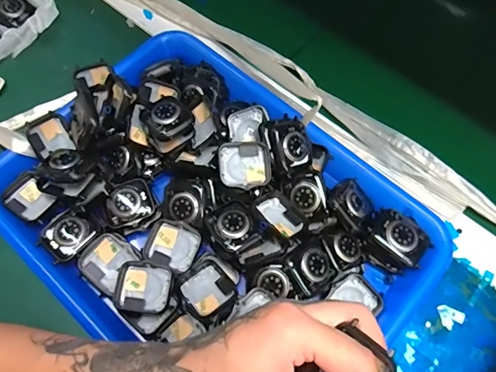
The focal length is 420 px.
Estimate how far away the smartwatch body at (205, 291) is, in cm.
32.3
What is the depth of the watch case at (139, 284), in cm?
31.8
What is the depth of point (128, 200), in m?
0.34
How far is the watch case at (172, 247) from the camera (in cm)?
33.6
